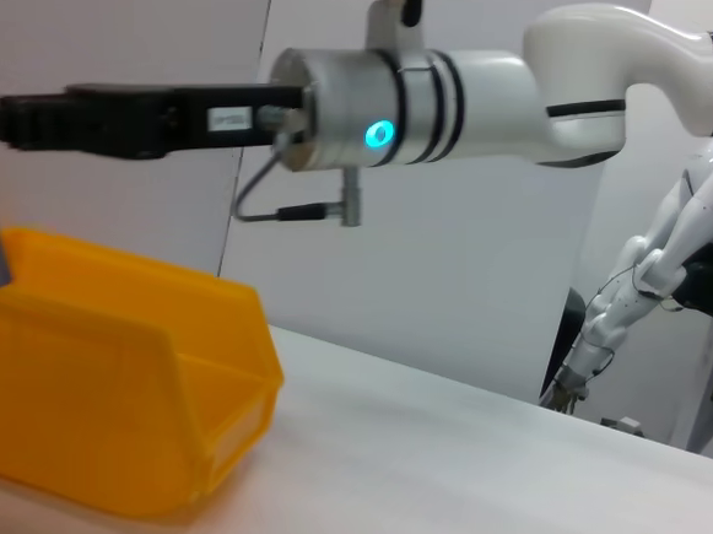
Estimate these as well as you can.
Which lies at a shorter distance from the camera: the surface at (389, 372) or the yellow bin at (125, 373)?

the yellow bin at (125, 373)

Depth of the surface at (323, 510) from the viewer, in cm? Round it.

49 centimetres

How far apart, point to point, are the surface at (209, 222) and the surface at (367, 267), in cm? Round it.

19 centimetres

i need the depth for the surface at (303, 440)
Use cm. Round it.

58 centimetres

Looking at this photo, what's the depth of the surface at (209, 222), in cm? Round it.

84 centimetres

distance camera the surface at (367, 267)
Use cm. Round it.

86 centimetres

